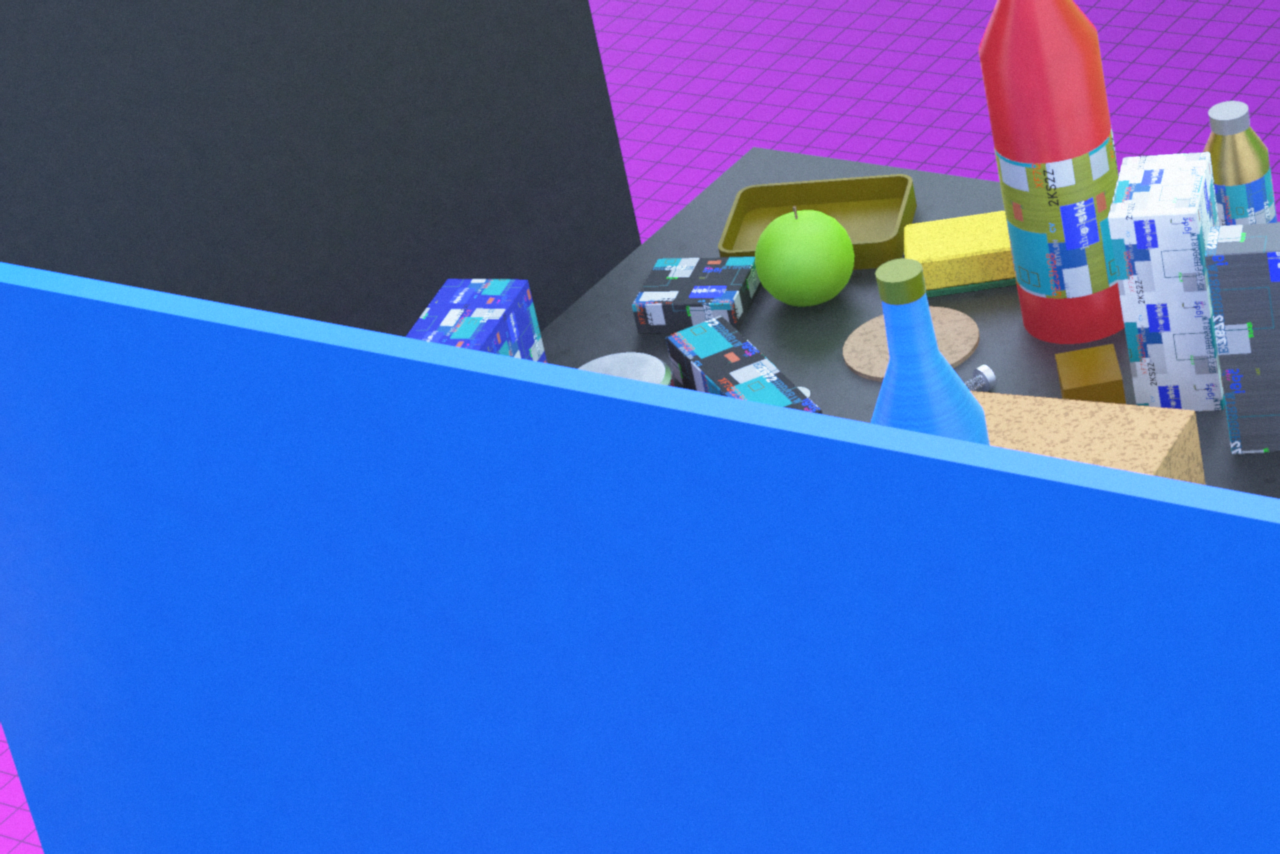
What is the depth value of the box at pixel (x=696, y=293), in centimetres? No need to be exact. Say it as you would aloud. three hundred twenty-one centimetres
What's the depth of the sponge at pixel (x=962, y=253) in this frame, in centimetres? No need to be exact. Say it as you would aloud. three hundred seventeen centimetres
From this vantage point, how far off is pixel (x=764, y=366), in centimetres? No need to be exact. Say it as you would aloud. three hundred eight centimetres
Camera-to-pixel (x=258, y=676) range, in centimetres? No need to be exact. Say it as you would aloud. two hundred sixty-four centimetres
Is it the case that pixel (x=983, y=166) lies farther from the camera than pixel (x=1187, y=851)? yes
